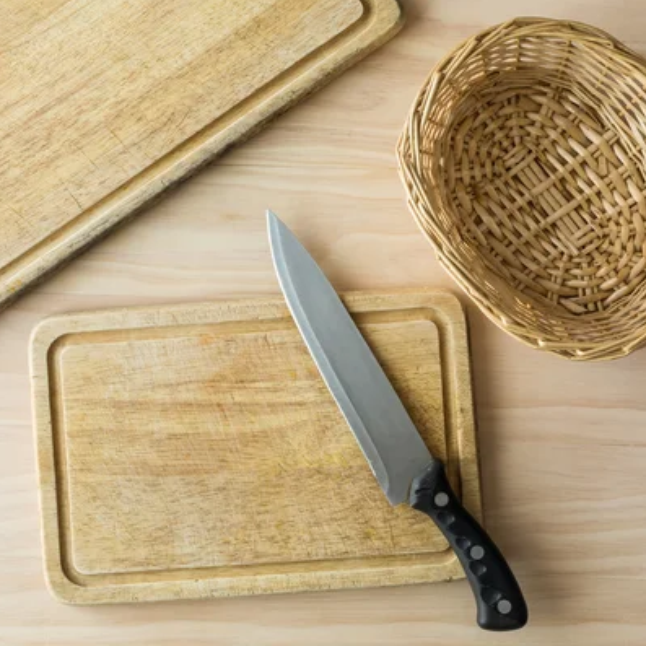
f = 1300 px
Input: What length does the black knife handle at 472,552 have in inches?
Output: 4.8 inches
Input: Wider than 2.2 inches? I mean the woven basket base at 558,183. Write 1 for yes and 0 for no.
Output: 1
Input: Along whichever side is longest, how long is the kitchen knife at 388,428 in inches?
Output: 13.0 inches
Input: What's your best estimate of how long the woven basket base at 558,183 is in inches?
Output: 7.0 inches
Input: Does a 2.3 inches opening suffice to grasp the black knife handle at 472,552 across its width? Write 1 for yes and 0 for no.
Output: 1
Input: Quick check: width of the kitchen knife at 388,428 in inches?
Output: 1.5 inches
